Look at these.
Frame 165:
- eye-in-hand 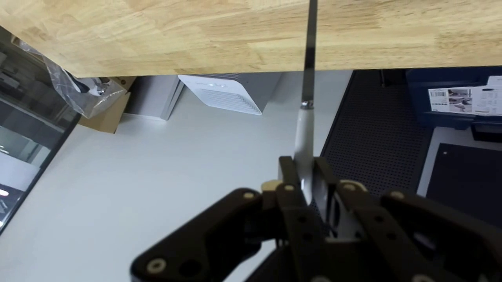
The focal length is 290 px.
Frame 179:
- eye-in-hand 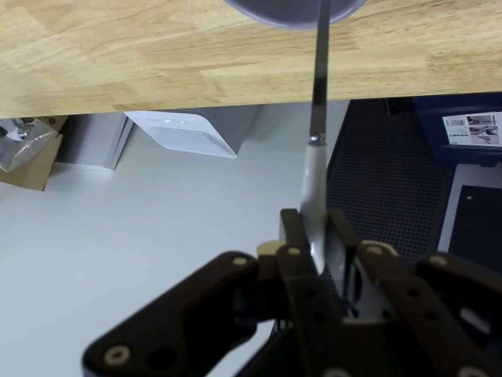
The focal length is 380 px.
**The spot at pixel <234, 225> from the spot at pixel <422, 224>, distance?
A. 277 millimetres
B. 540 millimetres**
B

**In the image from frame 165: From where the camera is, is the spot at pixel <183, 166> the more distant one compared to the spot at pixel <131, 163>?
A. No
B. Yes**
A

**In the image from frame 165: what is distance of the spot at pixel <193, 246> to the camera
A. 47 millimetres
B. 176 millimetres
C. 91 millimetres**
C

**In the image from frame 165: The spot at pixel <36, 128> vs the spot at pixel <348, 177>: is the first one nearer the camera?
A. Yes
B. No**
B

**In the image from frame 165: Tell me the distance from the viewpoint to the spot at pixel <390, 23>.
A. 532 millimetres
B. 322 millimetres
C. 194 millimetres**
B

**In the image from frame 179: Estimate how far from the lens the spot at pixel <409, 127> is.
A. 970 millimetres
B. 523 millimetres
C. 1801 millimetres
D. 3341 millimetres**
A

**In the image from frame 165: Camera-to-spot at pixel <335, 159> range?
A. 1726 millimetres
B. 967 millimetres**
B

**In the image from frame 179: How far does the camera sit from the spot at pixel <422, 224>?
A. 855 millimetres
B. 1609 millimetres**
A

